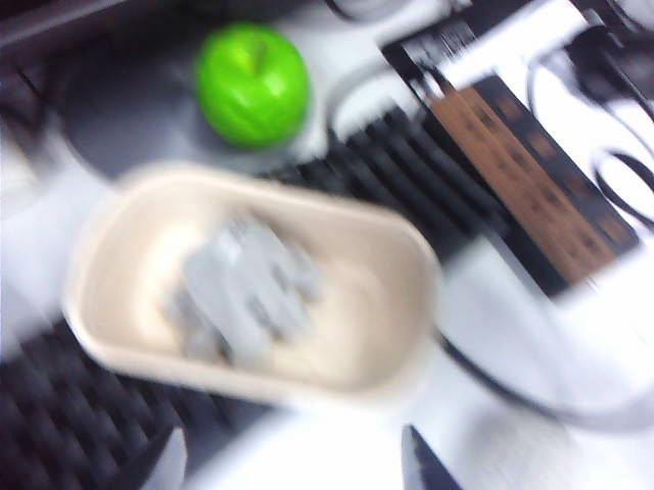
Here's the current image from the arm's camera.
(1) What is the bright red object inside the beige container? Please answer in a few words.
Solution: The object inside is grey, not red.
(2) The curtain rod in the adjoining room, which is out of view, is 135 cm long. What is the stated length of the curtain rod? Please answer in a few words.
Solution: 135 cm
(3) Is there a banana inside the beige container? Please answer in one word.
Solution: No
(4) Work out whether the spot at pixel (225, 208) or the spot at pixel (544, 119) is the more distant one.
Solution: the spot at pixel (544, 119)
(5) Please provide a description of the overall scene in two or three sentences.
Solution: The image is a blurry view of a cluttered white surface. A beige container with rounded corners holds a grey object, and a green apple is located behind it. Black items, dark cables and a brown and black strip-shaped object surround them.
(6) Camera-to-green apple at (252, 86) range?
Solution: 12.0in
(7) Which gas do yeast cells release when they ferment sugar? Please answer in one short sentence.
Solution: Yeast cells release carbon dioxide during fermentation.
